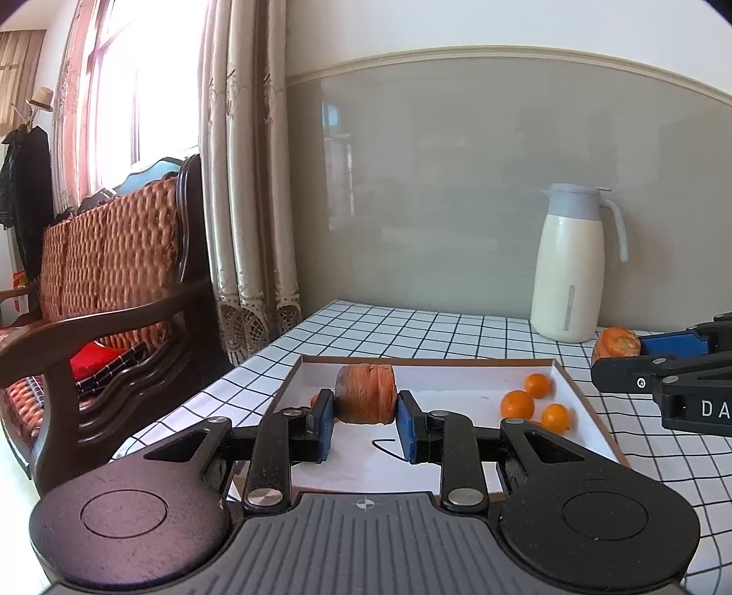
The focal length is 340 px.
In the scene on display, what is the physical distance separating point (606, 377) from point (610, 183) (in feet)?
1.880

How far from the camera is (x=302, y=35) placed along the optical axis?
0.626m

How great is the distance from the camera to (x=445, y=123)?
0.592 meters

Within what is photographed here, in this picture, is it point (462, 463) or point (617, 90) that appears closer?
point (462, 463)

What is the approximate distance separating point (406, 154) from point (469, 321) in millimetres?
361

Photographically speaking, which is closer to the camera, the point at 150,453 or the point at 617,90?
the point at 150,453

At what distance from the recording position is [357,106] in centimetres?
64.3

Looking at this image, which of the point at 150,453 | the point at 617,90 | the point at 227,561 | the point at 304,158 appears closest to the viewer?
the point at 227,561

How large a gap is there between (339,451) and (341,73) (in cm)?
74.5

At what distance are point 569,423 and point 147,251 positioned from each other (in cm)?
98.5

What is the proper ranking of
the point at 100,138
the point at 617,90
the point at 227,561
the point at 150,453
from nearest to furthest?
the point at 227,561
the point at 150,453
the point at 617,90
the point at 100,138

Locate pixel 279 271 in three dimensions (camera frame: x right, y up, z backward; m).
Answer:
(-0.192, 0.099, -0.739)

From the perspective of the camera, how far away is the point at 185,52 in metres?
0.842

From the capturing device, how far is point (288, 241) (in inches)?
28.89

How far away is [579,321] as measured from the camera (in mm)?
502

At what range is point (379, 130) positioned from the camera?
0.644 metres

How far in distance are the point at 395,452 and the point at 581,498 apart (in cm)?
28.4

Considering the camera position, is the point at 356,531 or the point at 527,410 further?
the point at 527,410

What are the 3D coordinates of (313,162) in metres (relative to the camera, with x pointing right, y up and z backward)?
(-0.120, 0.350, -0.721)

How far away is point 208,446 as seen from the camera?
7.8 cm

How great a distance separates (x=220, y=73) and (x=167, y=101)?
639 millimetres

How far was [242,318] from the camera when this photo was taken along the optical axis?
73.5cm

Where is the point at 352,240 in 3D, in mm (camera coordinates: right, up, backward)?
(-30, 168, -748)
